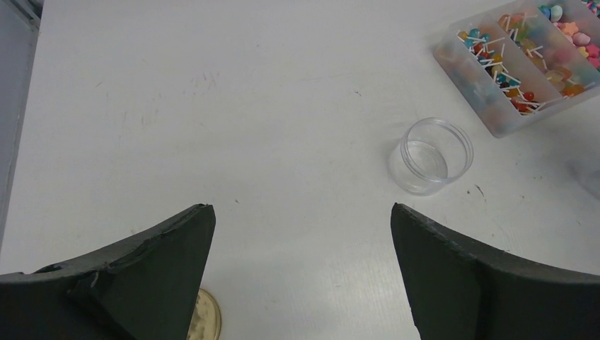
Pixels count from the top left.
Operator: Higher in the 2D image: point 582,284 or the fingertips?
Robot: the fingertips
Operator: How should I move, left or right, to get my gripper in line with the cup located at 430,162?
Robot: right
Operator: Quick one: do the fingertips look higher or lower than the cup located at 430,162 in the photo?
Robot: lower
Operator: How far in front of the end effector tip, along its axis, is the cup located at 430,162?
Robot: roughly 20.0 cm
